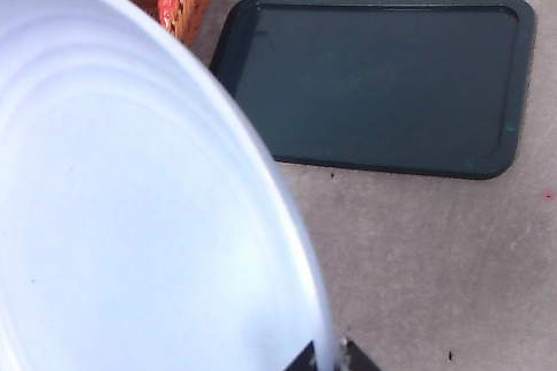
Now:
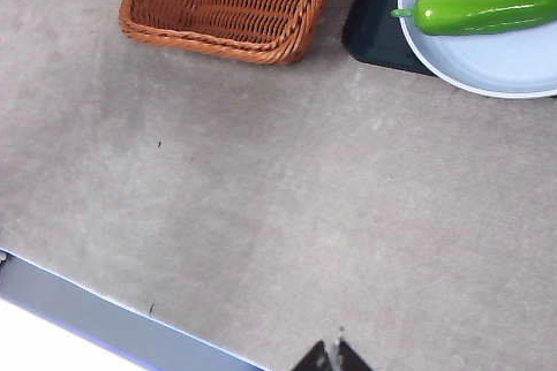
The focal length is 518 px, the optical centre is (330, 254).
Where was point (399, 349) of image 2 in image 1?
out of view
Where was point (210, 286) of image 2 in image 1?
out of view
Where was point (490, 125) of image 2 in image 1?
[338, 201]
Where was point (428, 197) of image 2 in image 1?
hidden
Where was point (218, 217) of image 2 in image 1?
hidden
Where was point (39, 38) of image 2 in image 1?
out of view
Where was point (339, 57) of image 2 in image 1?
hidden
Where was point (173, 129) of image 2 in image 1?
hidden
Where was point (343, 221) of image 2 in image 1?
hidden
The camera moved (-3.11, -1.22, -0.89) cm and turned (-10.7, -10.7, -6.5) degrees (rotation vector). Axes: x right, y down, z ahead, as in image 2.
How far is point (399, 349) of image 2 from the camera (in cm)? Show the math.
Match in image 1: out of view, so can't triangulate
Depth by eye ≈ 37.2 cm
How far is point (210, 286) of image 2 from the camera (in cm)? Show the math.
Match in image 1: out of view, so can't triangulate
Depth by eye ≈ 44.0 cm
